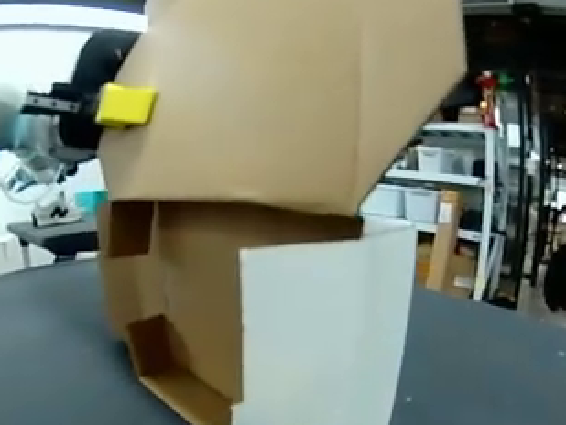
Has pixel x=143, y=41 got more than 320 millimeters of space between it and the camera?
no

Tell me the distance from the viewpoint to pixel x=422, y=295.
564 millimeters

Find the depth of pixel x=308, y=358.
112 millimeters

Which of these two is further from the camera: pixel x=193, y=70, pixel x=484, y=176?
pixel x=484, y=176

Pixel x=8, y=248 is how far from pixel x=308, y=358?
2830 millimeters

